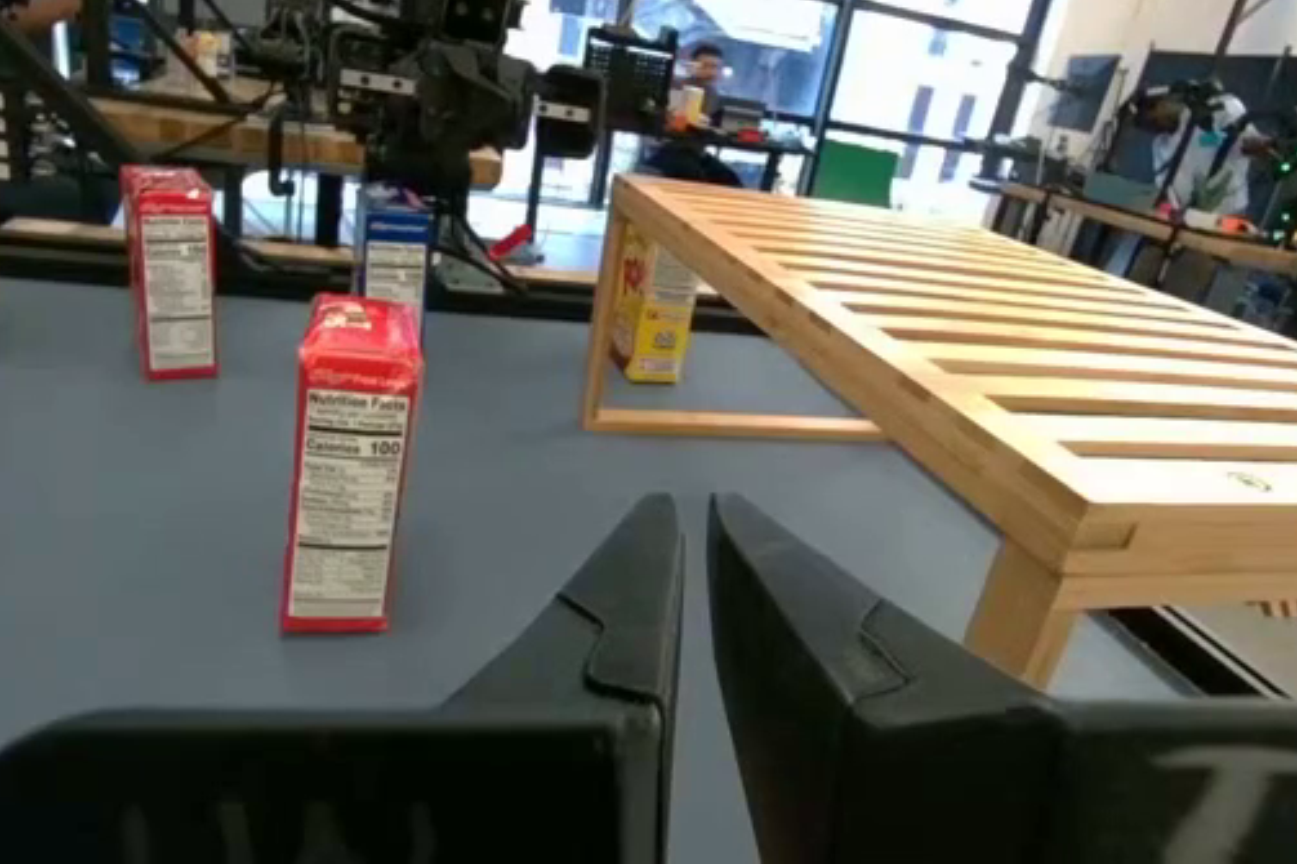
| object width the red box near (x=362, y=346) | 1.5in |
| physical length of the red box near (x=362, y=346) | 5.0in |
